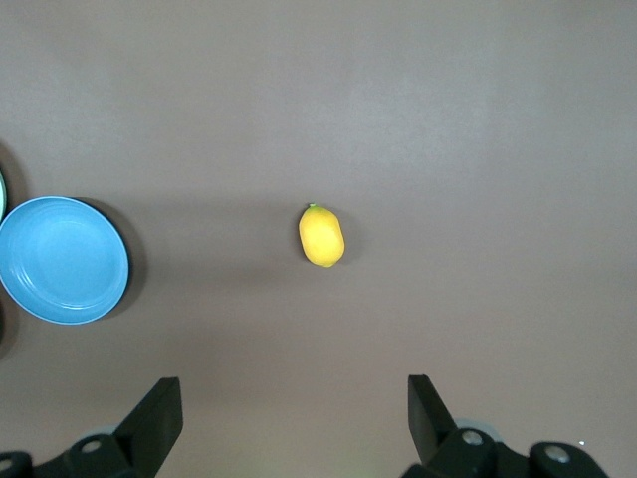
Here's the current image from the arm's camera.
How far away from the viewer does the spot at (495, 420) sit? 64.9 cm
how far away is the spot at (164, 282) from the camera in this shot 60.3 cm
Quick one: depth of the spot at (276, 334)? 61.9 cm
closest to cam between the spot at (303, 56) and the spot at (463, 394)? the spot at (303, 56)
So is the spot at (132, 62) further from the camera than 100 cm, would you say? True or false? false
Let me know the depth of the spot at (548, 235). 58.5 cm
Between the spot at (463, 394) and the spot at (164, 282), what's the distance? 52.1 cm
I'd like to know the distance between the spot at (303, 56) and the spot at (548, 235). 45.2 cm
